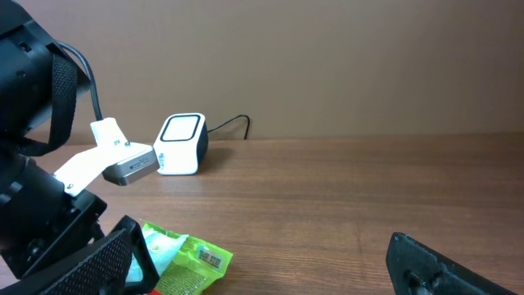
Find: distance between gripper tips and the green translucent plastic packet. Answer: approx 221 mm
